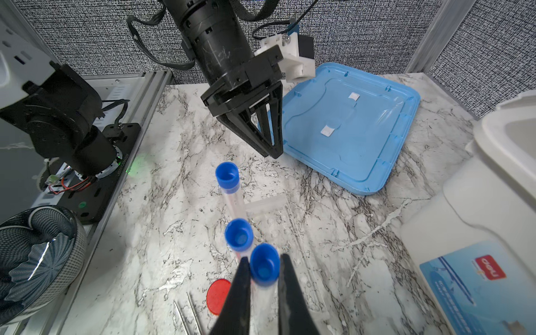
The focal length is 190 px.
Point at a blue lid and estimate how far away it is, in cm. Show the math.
Location: (263, 263)
Edges: (249, 264), (279, 264)
Span in pixels = 279 - 249 = 30 px
Real span ≈ 1.4 cm
Depth = focal length * real span / span in pixels = 190 * 1.4 / 30 = 8.9 cm
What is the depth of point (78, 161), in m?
0.28
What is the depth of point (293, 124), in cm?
39.0
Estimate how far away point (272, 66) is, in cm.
17.9
